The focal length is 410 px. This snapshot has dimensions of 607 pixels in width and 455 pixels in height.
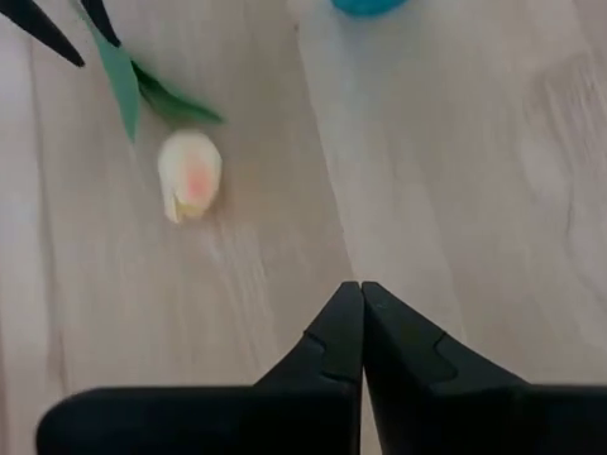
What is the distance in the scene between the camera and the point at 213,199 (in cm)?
24.0

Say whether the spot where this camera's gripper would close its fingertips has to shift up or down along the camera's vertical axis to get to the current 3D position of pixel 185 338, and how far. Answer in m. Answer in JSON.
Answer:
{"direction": "down", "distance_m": 0.043}

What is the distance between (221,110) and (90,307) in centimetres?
14.4

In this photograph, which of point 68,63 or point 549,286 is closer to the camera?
point 549,286

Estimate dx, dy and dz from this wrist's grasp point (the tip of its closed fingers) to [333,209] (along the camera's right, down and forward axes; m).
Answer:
(0.001, -0.029, 0.109)

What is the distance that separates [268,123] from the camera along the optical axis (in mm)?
237

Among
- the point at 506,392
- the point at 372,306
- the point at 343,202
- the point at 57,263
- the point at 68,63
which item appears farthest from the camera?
the point at 68,63

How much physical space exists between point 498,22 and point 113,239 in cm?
25.2

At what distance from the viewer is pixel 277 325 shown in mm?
216

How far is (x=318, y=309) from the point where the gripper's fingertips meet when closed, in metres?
0.10

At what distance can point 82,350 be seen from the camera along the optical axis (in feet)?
0.82

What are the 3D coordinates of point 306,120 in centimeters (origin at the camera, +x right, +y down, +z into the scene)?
(0.2, -6.0, 23.1)

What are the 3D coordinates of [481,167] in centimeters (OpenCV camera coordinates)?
(8.8, -3.0, 19.8)

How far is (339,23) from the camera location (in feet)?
0.77

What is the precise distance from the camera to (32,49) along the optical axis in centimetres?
30.6

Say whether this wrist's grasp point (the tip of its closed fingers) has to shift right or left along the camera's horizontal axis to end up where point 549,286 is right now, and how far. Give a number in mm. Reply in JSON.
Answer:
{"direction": "right", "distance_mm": 98}

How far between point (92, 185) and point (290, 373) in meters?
0.25

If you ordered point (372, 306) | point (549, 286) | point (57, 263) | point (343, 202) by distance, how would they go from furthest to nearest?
point (57, 263)
point (343, 202)
point (549, 286)
point (372, 306)

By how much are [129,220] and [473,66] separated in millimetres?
216

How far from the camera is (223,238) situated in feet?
0.77

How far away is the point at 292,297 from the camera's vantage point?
8.51 inches

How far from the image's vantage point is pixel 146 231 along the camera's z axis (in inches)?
9.84

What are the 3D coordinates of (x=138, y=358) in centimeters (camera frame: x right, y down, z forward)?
(-9.5, 7.5, 23.7)

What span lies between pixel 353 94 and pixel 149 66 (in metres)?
0.14

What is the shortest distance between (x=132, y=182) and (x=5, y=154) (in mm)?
113

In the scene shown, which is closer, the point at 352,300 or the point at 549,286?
the point at 352,300

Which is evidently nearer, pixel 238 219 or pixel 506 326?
pixel 506 326
